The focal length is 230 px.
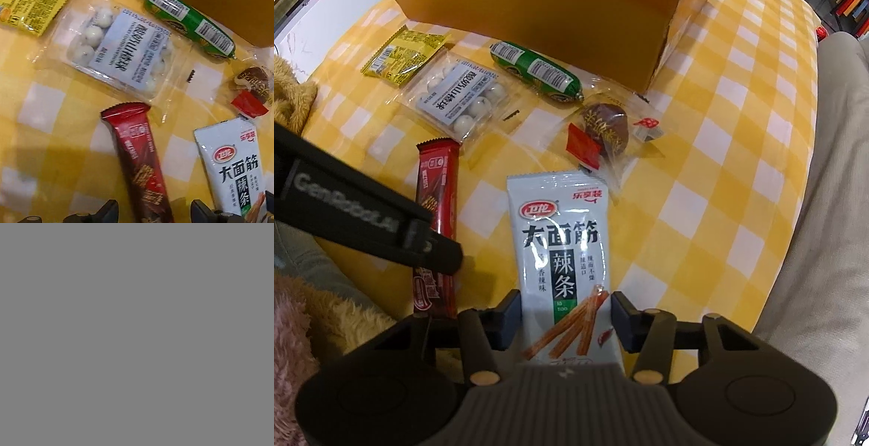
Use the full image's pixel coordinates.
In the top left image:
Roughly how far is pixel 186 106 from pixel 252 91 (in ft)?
0.19

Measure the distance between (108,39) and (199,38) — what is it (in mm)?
71

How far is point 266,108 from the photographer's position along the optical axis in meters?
0.17

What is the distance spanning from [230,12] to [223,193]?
15.3 cm

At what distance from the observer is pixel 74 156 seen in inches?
6.02

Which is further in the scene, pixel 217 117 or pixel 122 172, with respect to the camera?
pixel 217 117

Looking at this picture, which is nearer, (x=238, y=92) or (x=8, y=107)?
(x=8, y=107)

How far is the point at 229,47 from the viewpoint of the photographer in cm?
16.8

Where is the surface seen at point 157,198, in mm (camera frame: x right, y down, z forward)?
(14, 60, 150)

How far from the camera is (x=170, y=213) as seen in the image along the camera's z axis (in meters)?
0.15

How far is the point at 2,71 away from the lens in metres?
0.14

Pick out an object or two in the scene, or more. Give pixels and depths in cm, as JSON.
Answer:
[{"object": "red bar", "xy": [144, 182], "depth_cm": 14.8}]

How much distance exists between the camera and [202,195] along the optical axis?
17.3cm

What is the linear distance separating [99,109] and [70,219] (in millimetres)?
85

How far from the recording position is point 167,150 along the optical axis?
0.555ft

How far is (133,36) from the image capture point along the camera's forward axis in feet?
0.51

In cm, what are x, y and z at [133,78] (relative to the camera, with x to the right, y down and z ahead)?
(-0.3, -2.2, 15.1)
